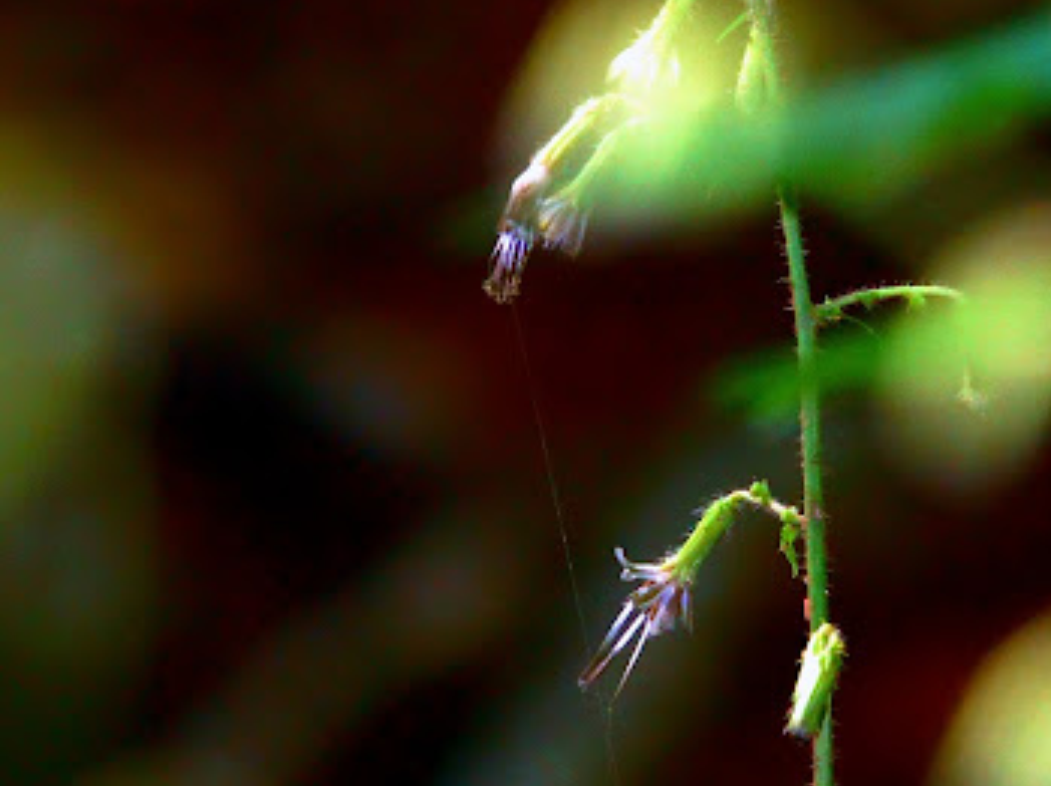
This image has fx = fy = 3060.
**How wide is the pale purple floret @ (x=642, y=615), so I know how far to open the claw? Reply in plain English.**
A gripper closing on the pale purple floret @ (x=642, y=615) needs an opening of about 0.007 m.

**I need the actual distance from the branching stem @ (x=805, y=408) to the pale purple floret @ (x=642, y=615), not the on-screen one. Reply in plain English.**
The direct distance between the branching stem @ (x=805, y=408) and the pale purple floret @ (x=642, y=615) works out to 0.027 m.

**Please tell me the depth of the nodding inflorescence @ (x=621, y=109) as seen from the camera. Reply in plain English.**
The distance from the camera to the nodding inflorescence @ (x=621, y=109) is 0.305 m.

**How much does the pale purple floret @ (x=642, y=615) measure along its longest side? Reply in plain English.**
The length of the pale purple floret @ (x=642, y=615) is about 0.015 m.

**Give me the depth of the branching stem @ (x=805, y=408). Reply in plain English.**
The branching stem @ (x=805, y=408) appears at a camera distance of 0.295 m.

